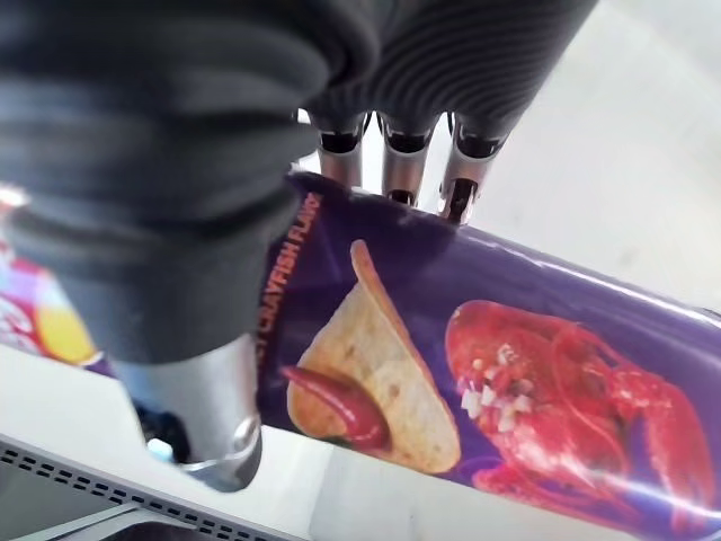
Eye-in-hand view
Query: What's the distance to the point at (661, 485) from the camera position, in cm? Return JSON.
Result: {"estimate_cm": 9.0}
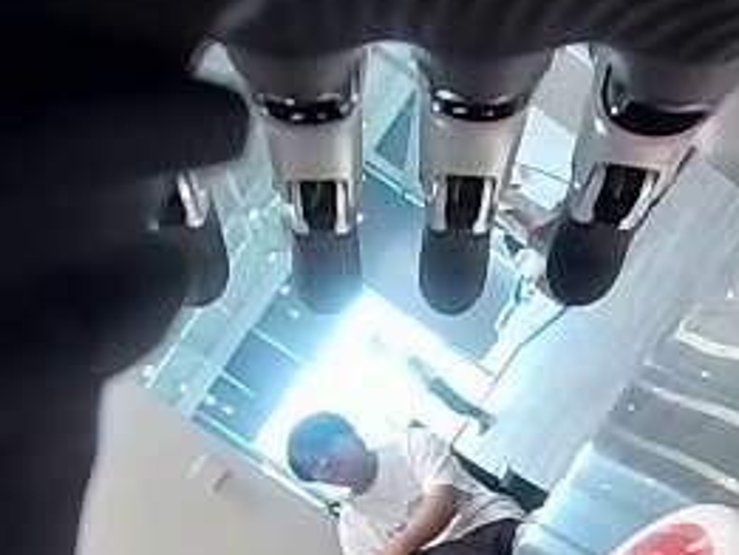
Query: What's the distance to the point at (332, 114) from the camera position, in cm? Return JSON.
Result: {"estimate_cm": 15.2}
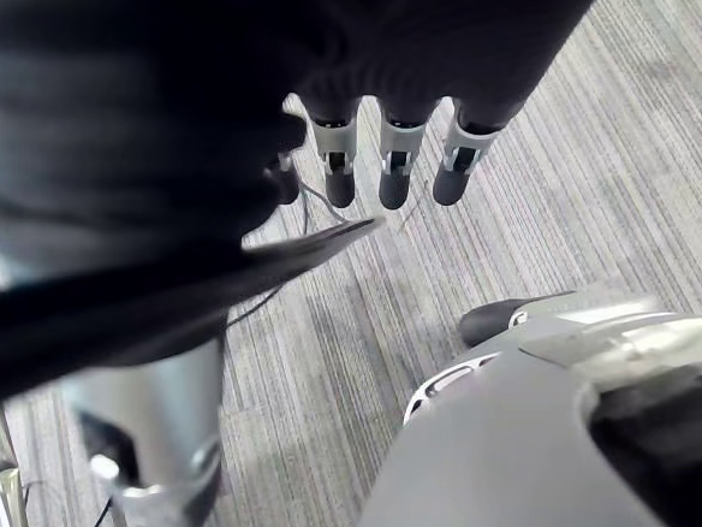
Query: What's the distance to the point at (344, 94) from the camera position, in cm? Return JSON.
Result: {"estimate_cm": 8.5}
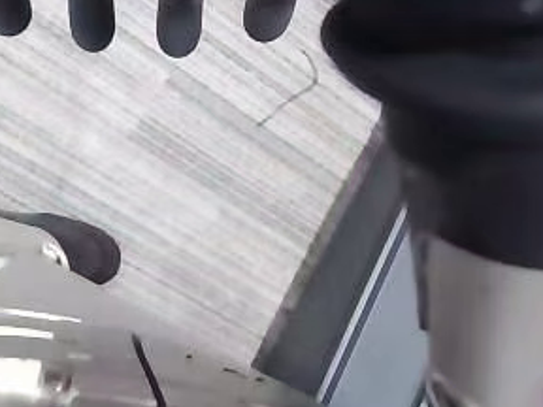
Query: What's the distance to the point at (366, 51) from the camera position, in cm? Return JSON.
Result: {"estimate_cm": 7.1}
